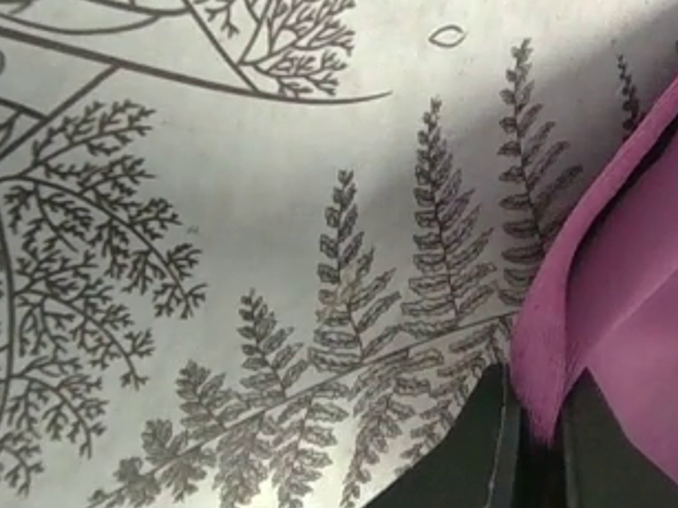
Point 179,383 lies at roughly 13.2 centimetres from the camera.
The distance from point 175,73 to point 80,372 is 3.7 centimetres.
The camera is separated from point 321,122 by 12.8 centimetres.
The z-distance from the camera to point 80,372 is 12.1 centimetres.
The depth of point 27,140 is 10.6 centimetres.
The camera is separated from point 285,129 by 12.6 centimetres.
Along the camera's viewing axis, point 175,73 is 11.3 centimetres out.
